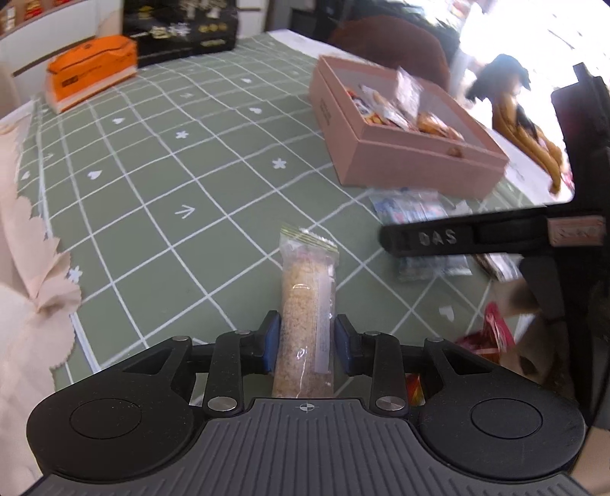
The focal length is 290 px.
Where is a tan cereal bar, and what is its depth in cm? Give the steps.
Location: (307, 305)
Edge pixels: (281, 311), (334, 313)
Size in pixels = √((334 − 281)² + (313 − 311)²) = 53 px
Physical size ≈ 2.8 cm
Depth = focal length × physical size ÷ size in pixels = 290 × 2.8 ÷ 53 = 15.3 cm
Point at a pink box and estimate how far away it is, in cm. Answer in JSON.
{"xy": [404, 153], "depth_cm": 23.4}
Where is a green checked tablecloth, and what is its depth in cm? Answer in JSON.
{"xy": [153, 183], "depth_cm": 21.8}
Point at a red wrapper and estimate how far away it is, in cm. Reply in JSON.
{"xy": [492, 336], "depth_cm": 17.1}
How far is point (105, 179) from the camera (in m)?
0.21
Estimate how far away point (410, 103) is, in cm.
31.5
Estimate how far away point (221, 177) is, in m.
0.24
